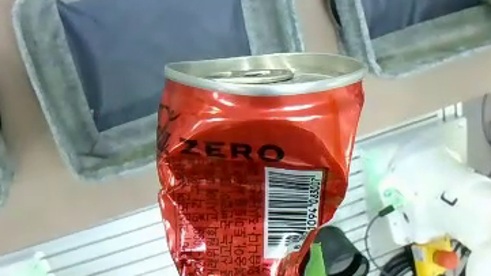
What's the white barcode label @ (293,191)'s width? Reply in plain English.
=> I'd estimate 0.5 inches.
Need depth of the white barcode label @ (293,191) from the camera. Reply in plain English.
=> About 4.5 inches.
Any idea how far the white barcode label @ (293,191) is from the dented red aluminium can @ (256,129)? Reply in plain English.
=> It's about 0.7 inches.
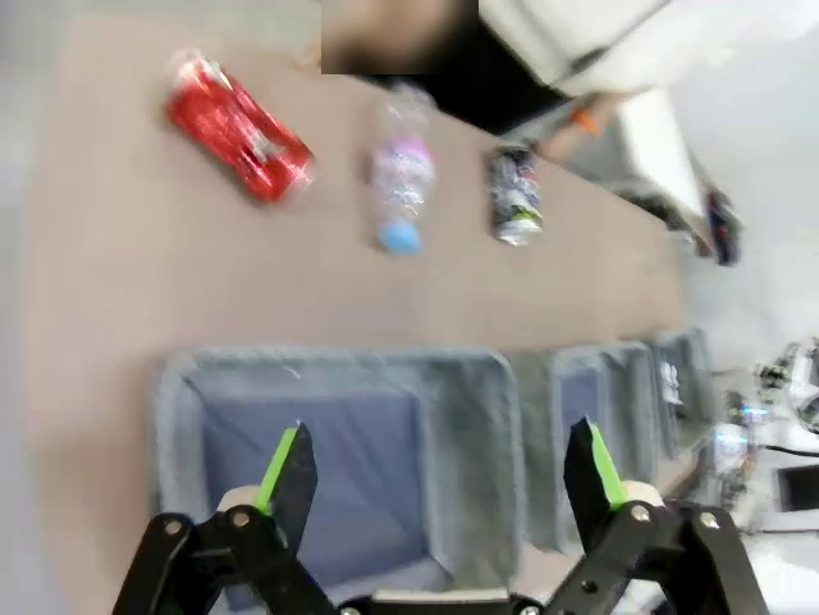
What's the bottle @ (402,160)'s width? Reply in plain English.
=> I'd estimate 2.3 inches.
Need depth of the red can from the camera. Reply in plain English.
=> About 11.3 inches.
Any idea how far the red can @ (209,105) is from the bottle @ (402,160)? Reply in plain English.
=> It's about 7.1 inches.
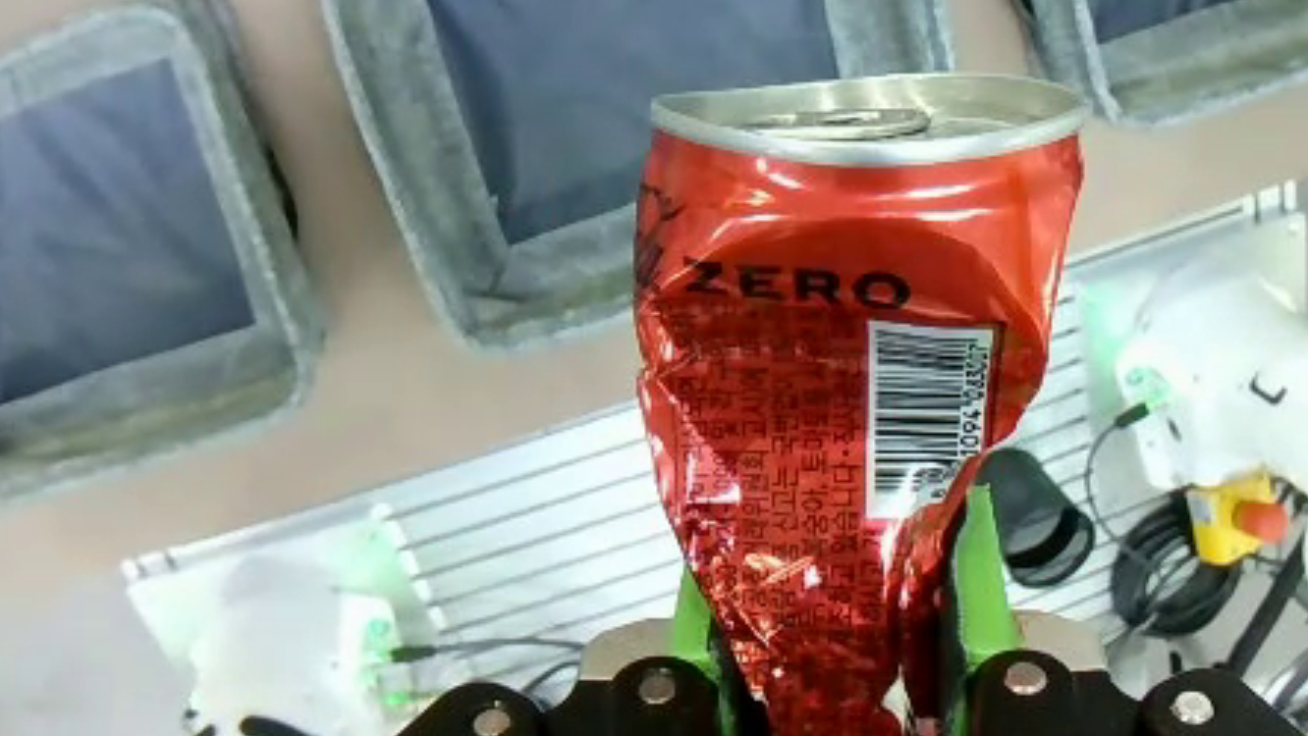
Need depth of the white barcode label @ (929,372) from the camera. Reply in plain English.
=> About 4.6 inches.
Any idea how far the white barcode label @ (929,372) is from the dented red aluminium can @ (849,239)? Reply in plain English.
=> It's about 0.7 inches.
